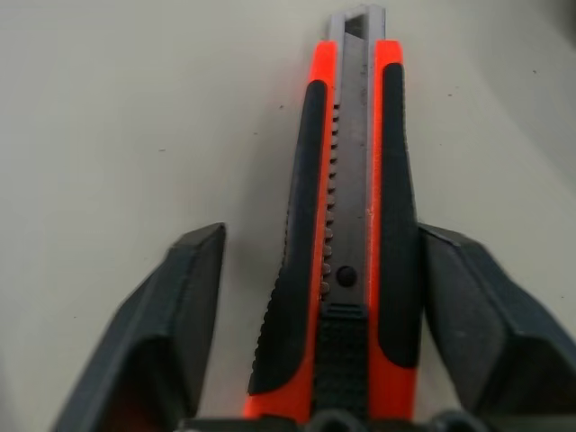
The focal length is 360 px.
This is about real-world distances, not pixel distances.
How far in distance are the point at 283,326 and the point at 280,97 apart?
7.2 centimetres

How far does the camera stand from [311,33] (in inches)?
4.82

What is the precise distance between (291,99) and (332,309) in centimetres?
6.8

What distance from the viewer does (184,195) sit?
10.5cm

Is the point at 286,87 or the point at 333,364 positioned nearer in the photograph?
the point at 333,364

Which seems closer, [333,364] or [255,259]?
[333,364]

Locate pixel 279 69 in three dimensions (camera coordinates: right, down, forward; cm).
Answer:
(-0.3, -4.8, 11.7)

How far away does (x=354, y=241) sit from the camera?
9.2cm

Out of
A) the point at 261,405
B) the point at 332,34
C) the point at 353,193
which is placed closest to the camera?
the point at 261,405

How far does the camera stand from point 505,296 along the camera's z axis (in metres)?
0.063

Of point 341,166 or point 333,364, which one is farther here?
point 341,166

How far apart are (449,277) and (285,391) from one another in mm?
43

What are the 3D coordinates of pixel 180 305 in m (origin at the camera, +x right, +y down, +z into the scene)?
(-0.019, 0.016, 0.064)

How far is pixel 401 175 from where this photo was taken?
9.5 cm

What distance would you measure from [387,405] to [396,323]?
0.017 m

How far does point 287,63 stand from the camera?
11.8cm

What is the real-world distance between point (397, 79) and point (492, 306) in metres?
0.072

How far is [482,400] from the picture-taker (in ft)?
0.218

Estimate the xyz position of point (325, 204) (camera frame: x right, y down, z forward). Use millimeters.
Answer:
(10, -3, 94)

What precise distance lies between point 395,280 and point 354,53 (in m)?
0.075

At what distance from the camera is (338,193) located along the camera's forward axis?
99mm

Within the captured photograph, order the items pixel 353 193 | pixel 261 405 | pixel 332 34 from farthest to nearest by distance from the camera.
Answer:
pixel 332 34 → pixel 353 193 → pixel 261 405

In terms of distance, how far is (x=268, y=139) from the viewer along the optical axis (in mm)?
111
